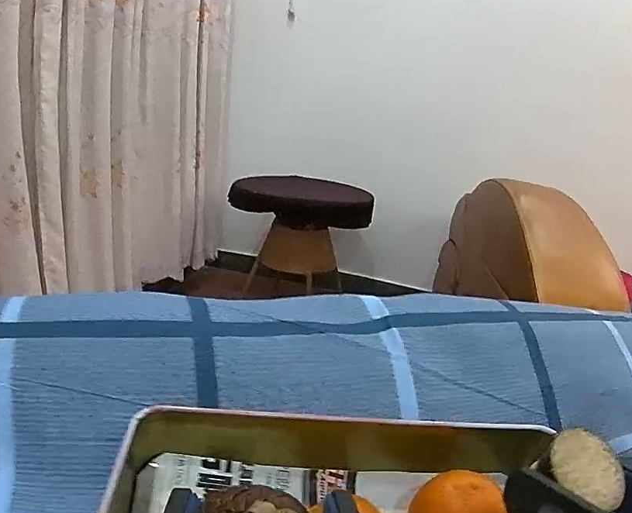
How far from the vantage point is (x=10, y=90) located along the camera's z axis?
994mm

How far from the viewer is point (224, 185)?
2488mm

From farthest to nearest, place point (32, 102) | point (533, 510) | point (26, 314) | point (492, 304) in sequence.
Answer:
point (32, 102) > point (492, 304) > point (26, 314) > point (533, 510)

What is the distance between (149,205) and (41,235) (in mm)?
666

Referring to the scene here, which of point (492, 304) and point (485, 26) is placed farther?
point (485, 26)

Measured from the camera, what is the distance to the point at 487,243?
4.792 feet

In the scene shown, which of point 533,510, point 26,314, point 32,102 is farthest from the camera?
point 32,102

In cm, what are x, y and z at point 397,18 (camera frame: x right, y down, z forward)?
(42.8, -121.9, 216.9)

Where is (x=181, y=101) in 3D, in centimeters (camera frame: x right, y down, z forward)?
(-55.1, -70.3, 196.0)

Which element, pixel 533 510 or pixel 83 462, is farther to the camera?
pixel 83 462

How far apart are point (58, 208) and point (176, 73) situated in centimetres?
89.8

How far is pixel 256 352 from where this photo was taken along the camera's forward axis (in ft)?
0.79

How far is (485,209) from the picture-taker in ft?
5.00

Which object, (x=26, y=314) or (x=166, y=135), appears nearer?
(x=26, y=314)

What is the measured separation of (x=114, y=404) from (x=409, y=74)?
2.35m

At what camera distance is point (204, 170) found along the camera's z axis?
2265 mm

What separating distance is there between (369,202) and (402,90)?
2.387 ft

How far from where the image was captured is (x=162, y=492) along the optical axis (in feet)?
0.58

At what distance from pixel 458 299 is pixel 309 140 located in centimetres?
222.6

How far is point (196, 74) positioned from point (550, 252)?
1.64 metres

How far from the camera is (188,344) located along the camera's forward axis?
0.761 ft

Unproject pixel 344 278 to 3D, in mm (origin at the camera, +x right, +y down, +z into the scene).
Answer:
(151, 115, 2526)

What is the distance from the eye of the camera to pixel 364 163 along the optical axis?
243.6 cm
